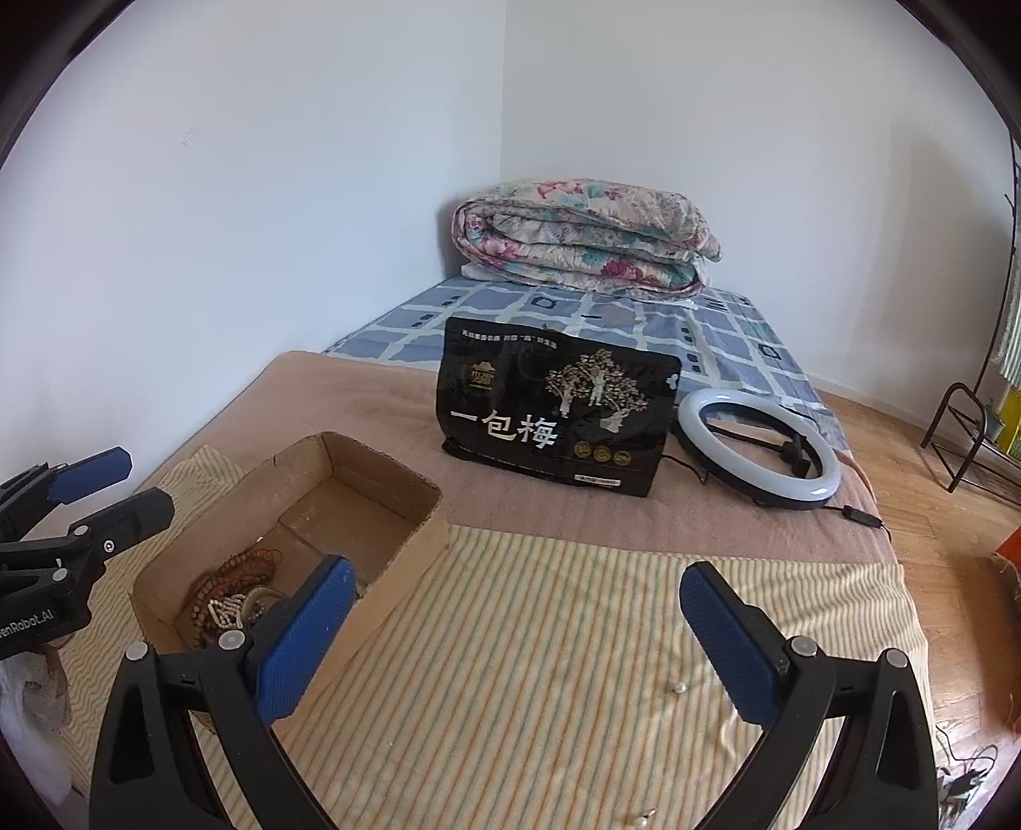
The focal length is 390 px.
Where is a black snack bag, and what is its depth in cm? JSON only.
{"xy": [536, 401], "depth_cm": 38.2}
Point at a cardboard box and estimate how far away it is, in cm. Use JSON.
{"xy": [327, 494], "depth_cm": 36.6}
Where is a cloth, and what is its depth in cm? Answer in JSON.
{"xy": [607, 237], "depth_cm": 92.4}
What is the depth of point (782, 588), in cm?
28.8
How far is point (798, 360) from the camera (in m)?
1.33
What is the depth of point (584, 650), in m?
0.26
